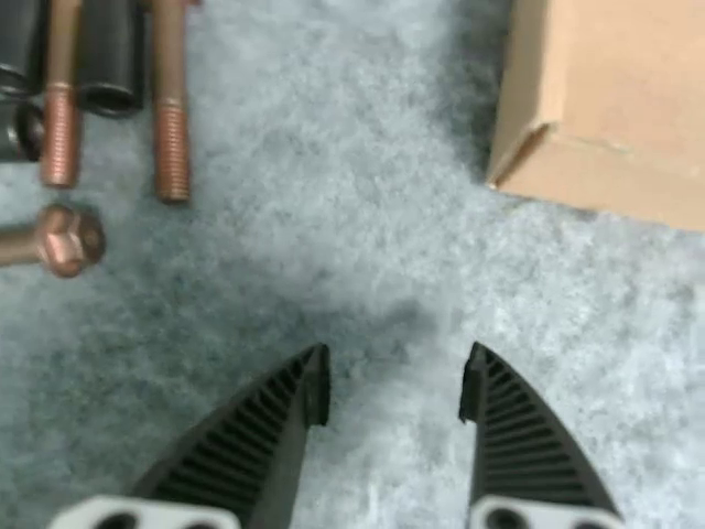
the cardboard box located at column 617, row 99 camera distance = 156 mm
point column 289, row 322 camera distance = 138 mm
point column 429, row 93 camera distance = 154 mm
